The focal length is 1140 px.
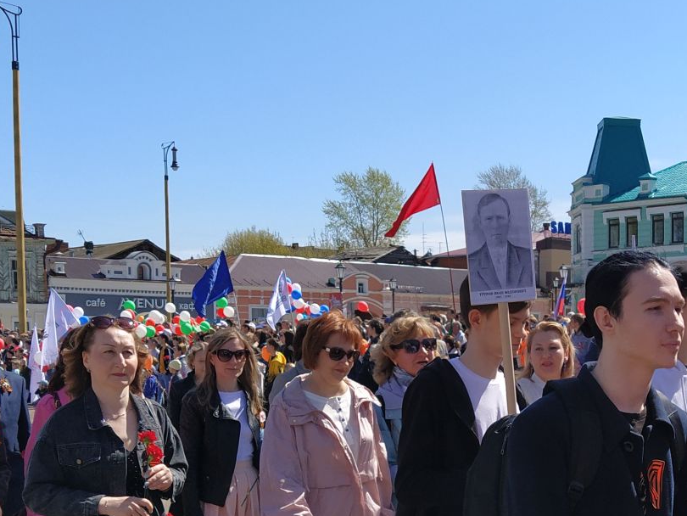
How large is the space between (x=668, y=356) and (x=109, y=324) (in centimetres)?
261

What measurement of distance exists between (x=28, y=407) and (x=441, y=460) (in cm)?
846

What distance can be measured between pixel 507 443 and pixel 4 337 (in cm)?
3593

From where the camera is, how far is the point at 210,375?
6.68 meters

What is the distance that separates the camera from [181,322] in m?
15.5

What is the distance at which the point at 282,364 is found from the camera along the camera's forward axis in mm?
10380

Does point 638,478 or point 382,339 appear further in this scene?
point 382,339

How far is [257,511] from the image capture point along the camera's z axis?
566 centimetres

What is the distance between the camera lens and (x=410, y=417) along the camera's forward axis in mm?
4261

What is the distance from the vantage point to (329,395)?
200 inches

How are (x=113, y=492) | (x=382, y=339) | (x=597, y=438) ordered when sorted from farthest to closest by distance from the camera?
(x=382, y=339) → (x=113, y=492) → (x=597, y=438)

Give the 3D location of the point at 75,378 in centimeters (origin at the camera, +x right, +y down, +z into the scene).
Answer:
(-108, 50, 478)

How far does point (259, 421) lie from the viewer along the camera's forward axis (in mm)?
6708

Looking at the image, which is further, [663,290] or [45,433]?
[45,433]

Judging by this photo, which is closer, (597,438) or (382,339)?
(597,438)

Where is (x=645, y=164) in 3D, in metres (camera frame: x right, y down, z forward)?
(15.85, -4.95, 59.78)

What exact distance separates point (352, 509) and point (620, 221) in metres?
55.4

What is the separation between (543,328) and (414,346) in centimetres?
116

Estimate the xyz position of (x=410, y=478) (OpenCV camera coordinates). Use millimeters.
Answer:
(239, 797, 4099)

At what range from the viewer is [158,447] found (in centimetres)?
472

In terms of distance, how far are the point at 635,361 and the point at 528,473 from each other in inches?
16.3

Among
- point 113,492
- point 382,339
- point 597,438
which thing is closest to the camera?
point 597,438

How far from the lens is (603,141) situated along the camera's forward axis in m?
60.2
